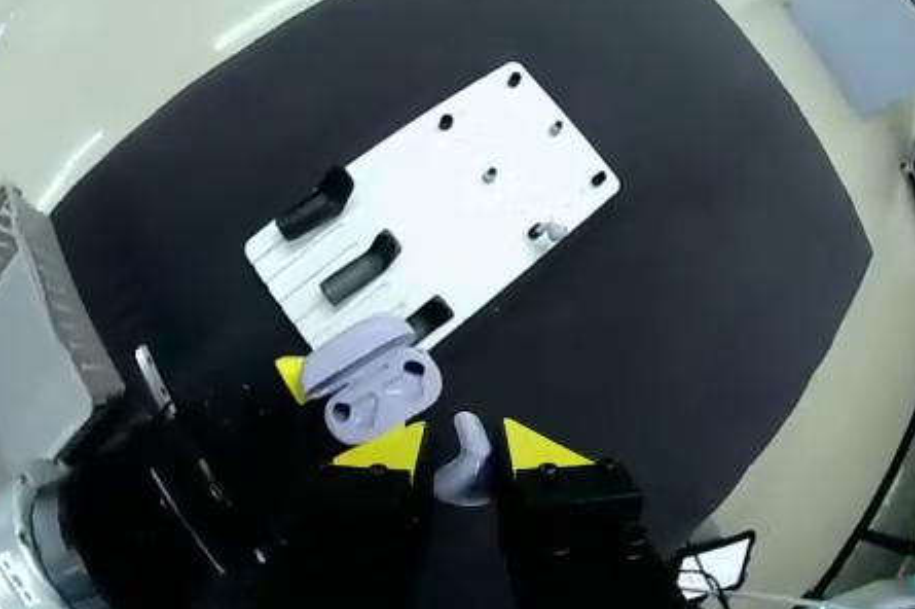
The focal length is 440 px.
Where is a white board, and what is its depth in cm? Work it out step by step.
Position in the image: (459, 221)
Edge pixels: (378, 144), (489, 299)
Size in the image = √((489 - 378)² + (299 - 144)²) = 191 px
Physical size ≈ 15.9 cm
Distance from the camera = focal length × physical size / size in the image = 440 × 15.9 / 191 = 36.6 cm
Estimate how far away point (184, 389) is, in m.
0.293
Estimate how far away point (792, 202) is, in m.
0.436
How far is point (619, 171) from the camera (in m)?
0.391
